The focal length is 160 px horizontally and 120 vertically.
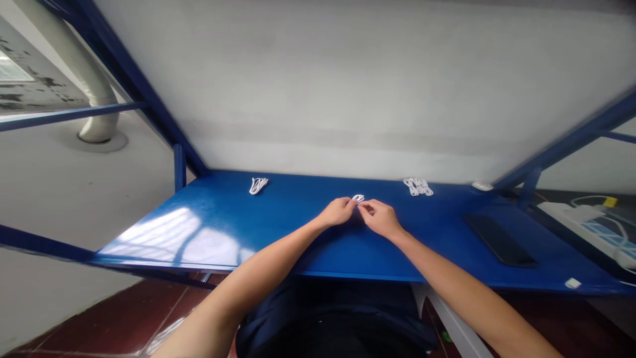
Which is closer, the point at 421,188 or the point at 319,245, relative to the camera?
the point at 319,245

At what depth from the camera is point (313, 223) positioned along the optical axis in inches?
13.67

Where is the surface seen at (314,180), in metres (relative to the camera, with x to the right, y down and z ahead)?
(-0.031, 0.006, 0.601)

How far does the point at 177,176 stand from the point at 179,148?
123mm

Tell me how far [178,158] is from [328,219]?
56.7cm

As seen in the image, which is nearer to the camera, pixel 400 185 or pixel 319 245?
pixel 319 245

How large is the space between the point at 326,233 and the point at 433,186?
0.481 m

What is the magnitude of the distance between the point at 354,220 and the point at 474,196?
1.689ft

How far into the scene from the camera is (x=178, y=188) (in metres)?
0.555

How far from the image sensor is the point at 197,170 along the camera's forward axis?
604 mm

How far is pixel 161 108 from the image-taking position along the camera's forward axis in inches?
17.10

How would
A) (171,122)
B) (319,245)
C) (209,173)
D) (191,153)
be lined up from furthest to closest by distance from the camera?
(209,173)
(191,153)
(171,122)
(319,245)

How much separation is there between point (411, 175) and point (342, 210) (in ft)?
1.286

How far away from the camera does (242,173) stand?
613 millimetres

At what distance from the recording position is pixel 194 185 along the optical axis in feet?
1.839

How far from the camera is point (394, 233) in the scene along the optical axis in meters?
0.344

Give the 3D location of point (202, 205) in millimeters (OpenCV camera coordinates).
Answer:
(-360, 105, 474)

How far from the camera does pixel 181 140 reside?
51.5 cm

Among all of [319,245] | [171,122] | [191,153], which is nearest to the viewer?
[319,245]

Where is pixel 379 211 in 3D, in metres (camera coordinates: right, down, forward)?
(0.129, 0.097, 0.363)

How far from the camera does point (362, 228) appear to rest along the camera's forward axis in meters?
0.372

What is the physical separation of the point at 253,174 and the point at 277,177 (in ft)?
0.327
